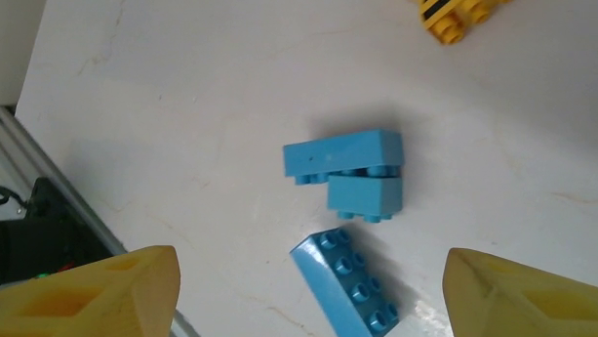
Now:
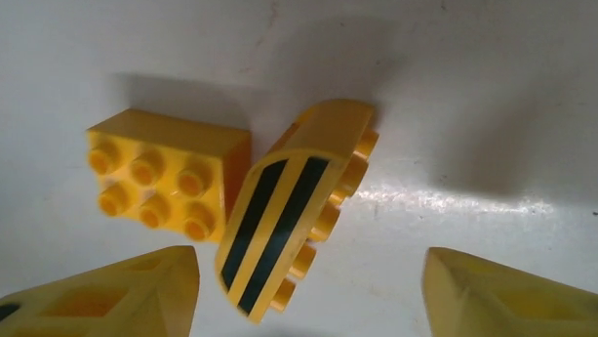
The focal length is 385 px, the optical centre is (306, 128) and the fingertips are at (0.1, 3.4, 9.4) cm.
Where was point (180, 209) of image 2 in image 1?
out of view
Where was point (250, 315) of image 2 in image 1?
[427, 20]
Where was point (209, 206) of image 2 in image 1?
out of view
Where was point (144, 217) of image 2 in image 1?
out of view
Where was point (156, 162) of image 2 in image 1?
out of view
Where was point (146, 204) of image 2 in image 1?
out of view
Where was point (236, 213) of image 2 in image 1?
out of view
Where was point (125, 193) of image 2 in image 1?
out of view
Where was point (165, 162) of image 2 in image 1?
out of view
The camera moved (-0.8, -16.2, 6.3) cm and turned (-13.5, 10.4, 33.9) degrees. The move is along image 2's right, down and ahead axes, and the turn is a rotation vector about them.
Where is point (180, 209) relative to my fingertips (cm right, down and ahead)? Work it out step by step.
Same point in image 1: out of view, so can't triangulate
Estimated depth: about 11.8 cm
Right of the camera = (x - centre x) * depth / focal length = (180 - 306) * 11.8 / 385 = -3.9 cm
Down from the camera = (y - centre y) * depth / focal length = (209 - 128) * 11.8 / 385 = 2.5 cm
From the fingertips = (right, down, depth) - fingertips = (-3.9, 2.5, 11.8) - (0.1, 3.4, 9.4) = (-4.0, -0.9, 2.4) cm
Would closing now pinch that exact spot? no
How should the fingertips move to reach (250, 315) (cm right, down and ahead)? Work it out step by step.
Same point in image 1: (427, 20)
Lens distortion: small
Without the rotation = (427, 20) rotated by (13.5, -10.4, -33.9) degrees = (252, -113)
Disparity in y = -113 - 315 = -428 px
Pixels from centre = -113 - 128 = -241 px
Depth = (focal length * move down - pixels from centre * move ahead) / disparity = (385 * (-16.2) - (-241) * 6.3) / (-428) = (-6237 - (-1518.3)) / (-428) = -4718.7 / (-428) = 11.0 cm
Right of the camera = (x - centre x) * depth / focal length = (250 - 306) * 11.0 / 385 = -1.6 cm
Down from the camera = (y - centre y) * depth / focal length = (315 - 128) * 11.0 / 385 = 5.3 cm
From the fingertips = (right, down, depth) - fingertips = (-1.6, 5.3, 11.0) - (0.1, 3.4, 9.4) = (-1.7, 1.9, 1.6) cm
Would closing now pinch that exact spot? no
